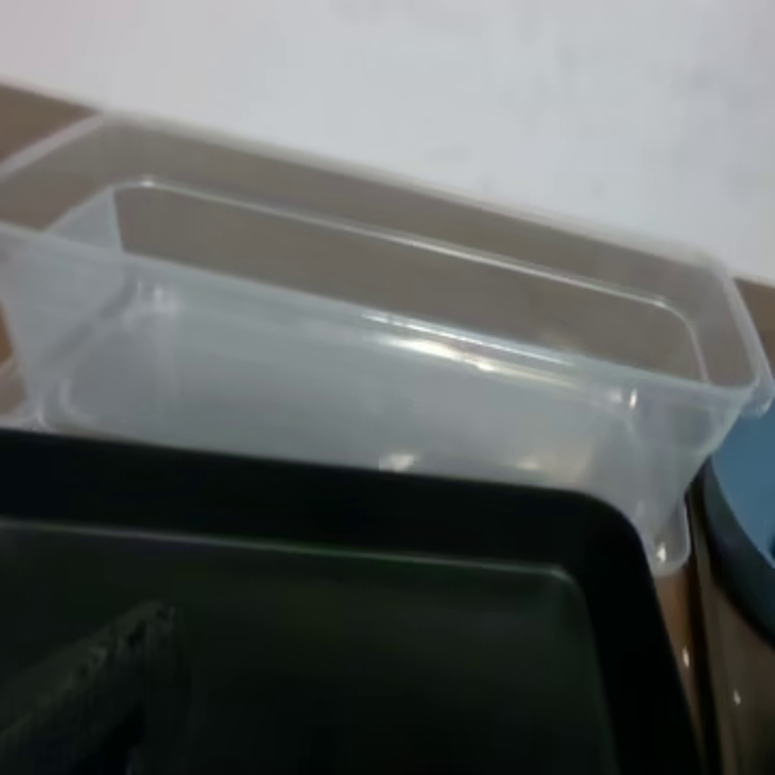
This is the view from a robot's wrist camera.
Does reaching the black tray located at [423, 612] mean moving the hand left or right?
left

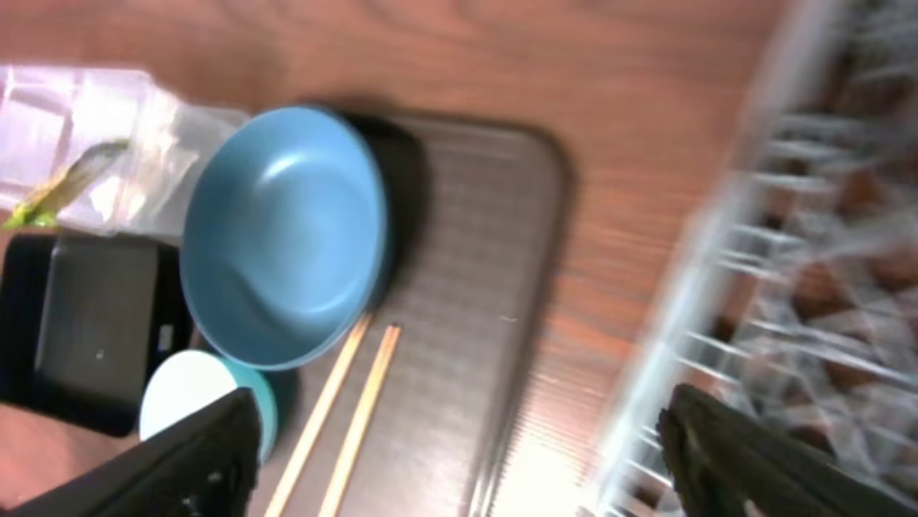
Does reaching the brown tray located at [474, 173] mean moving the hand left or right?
right

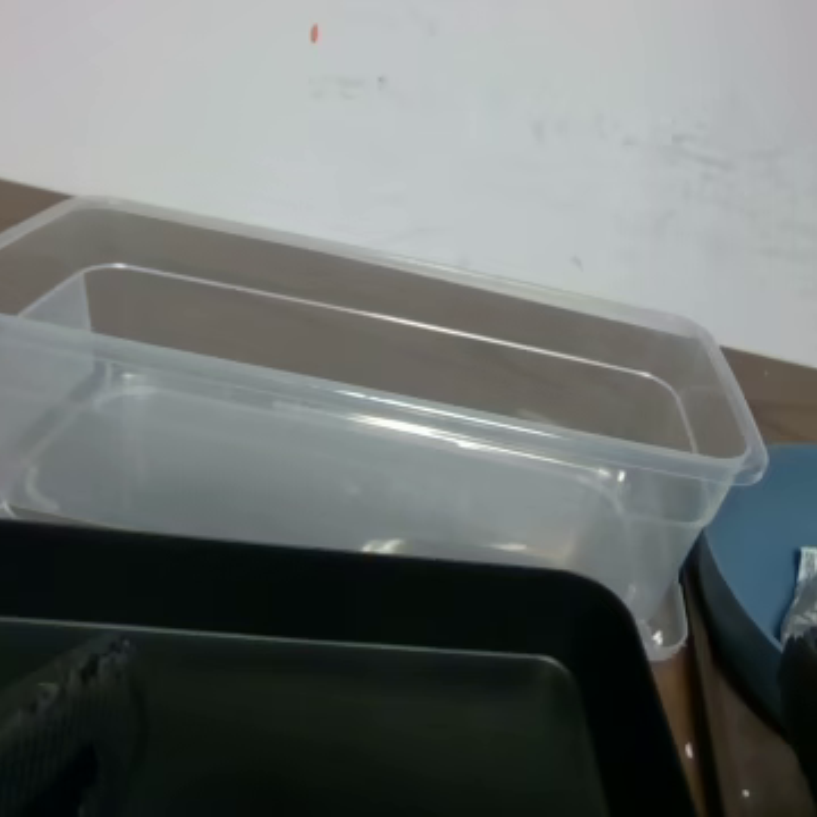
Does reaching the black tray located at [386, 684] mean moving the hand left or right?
left

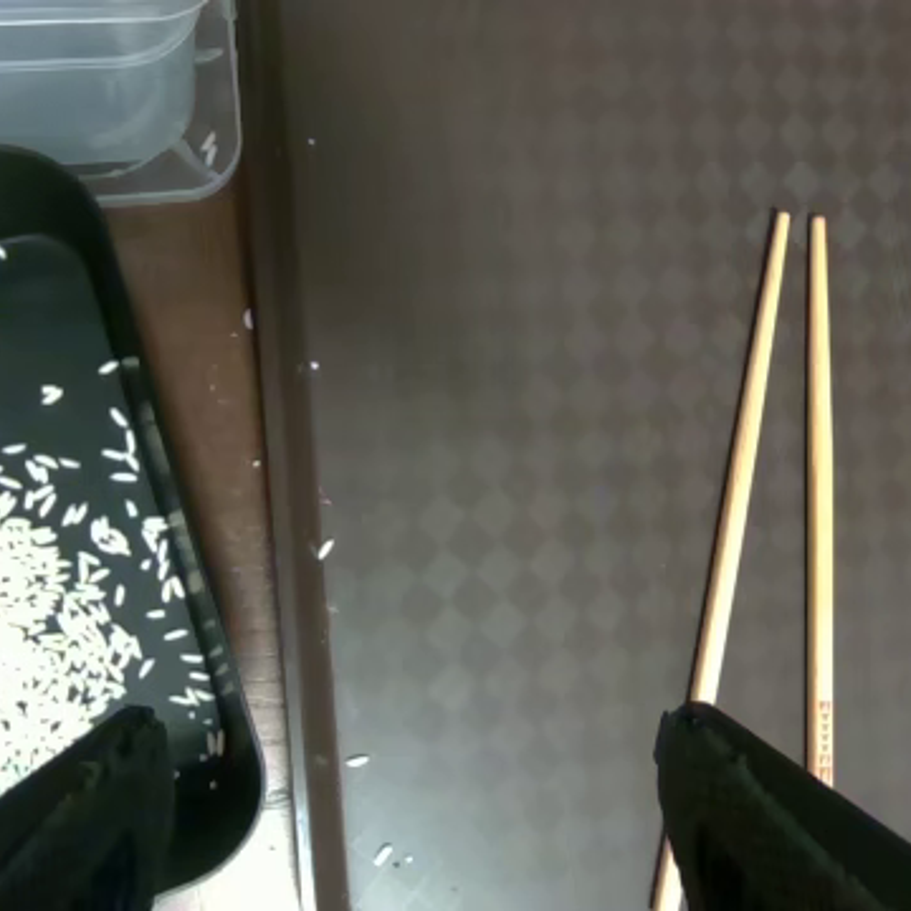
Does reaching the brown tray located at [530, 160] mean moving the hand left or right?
right

